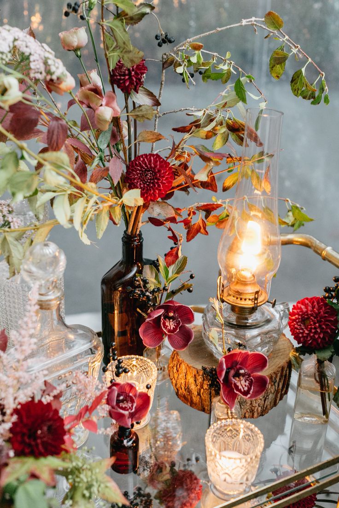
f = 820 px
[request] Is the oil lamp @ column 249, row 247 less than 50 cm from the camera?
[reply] no
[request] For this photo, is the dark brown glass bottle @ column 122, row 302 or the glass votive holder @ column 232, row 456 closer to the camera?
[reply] glass votive holder
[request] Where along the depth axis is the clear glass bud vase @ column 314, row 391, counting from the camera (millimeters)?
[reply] 1083
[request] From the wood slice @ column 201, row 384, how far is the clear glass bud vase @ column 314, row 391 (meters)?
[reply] 0.151
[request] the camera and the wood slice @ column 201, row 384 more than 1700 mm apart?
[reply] no
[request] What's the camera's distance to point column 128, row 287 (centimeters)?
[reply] 105.6
